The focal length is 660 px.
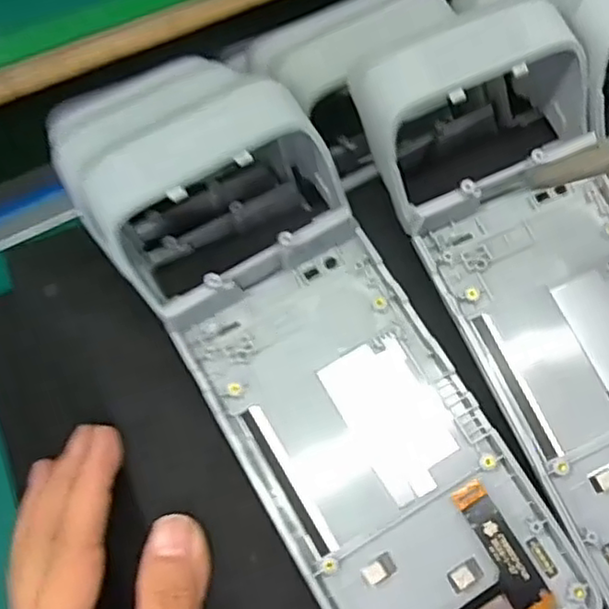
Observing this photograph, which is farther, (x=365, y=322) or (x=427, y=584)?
(x=365, y=322)

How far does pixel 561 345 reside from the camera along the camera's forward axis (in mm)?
236

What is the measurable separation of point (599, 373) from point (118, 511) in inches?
6.99

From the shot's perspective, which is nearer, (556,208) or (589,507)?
(589,507)

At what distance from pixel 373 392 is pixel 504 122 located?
5.35 inches

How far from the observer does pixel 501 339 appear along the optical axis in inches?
9.41

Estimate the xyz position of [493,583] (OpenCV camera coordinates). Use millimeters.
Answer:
(62, 92, 211)

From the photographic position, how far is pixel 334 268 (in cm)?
25.4

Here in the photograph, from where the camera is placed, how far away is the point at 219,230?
0.279m

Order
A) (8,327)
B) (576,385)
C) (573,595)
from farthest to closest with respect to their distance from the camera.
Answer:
1. (8,327)
2. (576,385)
3. (573,595)

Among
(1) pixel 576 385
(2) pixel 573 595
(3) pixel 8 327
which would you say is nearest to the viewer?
(2) pixel 573 595

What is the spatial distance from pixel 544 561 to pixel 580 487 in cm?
2.8

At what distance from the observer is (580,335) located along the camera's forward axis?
0.771 feet

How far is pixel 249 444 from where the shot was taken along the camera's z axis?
0.768 ft

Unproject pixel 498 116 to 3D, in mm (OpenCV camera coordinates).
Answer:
(85, -82, 283)

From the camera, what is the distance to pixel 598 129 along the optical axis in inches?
9.64

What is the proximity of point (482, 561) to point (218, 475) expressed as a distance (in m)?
0.098

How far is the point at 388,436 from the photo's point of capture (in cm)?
23.2

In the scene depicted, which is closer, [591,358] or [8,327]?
[591,358]

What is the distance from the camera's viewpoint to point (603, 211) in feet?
0.814

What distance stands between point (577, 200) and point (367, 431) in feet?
0.401

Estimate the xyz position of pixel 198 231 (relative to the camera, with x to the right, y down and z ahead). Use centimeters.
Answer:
(-4.2, -3.0, 27.7)
